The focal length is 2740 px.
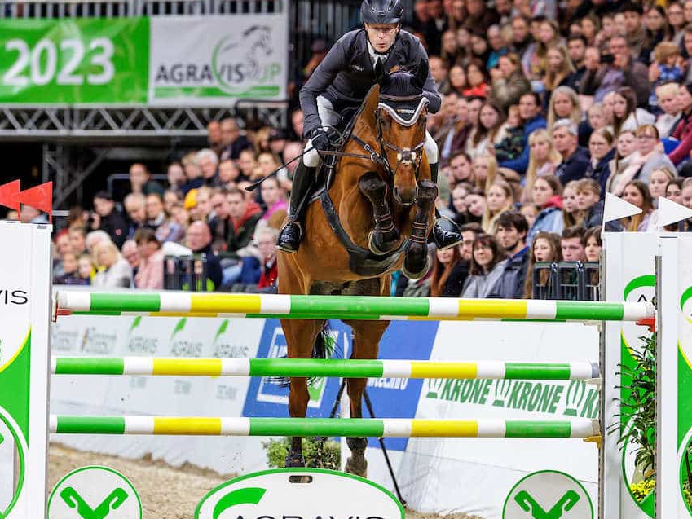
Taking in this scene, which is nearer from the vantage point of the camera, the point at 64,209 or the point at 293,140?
the point at 293,140

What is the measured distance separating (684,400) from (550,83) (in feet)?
46.5

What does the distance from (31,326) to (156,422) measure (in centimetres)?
64

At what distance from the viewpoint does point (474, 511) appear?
1532 cm

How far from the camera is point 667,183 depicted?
17920 millimetres

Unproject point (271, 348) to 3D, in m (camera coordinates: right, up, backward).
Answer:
(-0.53, -0.63, -19.50)

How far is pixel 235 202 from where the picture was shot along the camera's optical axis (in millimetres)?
25168

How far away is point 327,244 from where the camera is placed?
13945 millimetres

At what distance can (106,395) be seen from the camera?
23533mm

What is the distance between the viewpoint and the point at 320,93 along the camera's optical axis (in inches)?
552

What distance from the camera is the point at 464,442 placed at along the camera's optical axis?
15900 mm

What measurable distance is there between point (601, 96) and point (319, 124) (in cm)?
930

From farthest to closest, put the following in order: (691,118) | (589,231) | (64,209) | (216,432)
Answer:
(64,209) → (691,118) → (589,231) → (216,432)

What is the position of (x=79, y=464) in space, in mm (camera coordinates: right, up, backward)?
(-2024, -1560, -20813)

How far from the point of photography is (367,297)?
10899 mm

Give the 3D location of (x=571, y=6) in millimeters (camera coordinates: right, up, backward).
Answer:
(2190, 2451, -26629)

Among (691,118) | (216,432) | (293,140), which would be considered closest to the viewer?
(216,432)

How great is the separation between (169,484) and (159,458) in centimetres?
281

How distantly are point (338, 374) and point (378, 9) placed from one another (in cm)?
281

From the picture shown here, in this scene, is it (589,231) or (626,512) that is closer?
(626,512)

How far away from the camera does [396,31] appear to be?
13.3 m

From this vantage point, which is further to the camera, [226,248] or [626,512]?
[226,248]

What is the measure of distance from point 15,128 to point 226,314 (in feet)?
81.6
